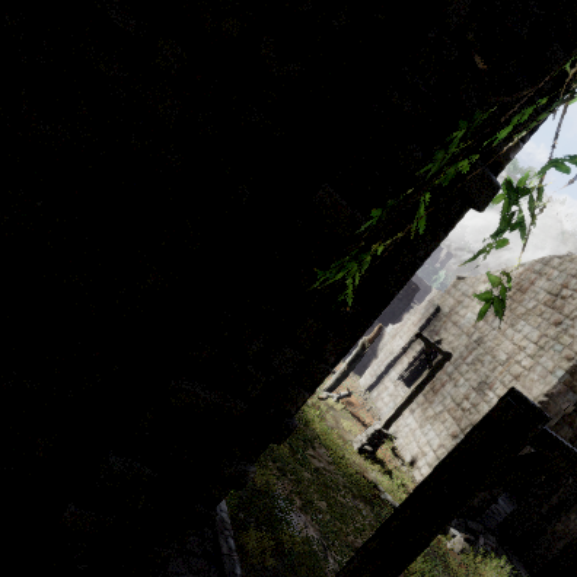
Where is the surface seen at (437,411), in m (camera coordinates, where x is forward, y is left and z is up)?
(18.57, -6.34, -5.28)

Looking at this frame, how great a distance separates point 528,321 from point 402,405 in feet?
20.9

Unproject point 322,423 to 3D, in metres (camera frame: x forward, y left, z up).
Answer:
(16.01, -1.24, -4.84)

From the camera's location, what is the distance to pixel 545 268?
59.6 feet

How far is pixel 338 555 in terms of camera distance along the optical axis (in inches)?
381

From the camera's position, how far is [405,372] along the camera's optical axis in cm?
2286

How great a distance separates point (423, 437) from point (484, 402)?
10.5ft

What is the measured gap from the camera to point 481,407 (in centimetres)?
1651

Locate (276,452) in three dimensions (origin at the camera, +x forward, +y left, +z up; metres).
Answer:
(12.23, 0.30, -4.46)

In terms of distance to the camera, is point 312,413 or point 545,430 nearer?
point 545,430

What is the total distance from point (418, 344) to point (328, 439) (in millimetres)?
9949

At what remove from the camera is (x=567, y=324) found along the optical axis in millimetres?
15347

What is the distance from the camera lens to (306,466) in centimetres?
1246

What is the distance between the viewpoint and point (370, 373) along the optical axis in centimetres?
2471

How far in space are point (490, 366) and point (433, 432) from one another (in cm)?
355

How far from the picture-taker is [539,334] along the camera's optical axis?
16.2 metres

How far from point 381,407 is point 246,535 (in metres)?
15.1

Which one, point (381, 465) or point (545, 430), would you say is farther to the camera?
point (381, 465)

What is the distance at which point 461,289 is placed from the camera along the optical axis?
2271cm

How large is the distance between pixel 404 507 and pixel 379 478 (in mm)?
12175
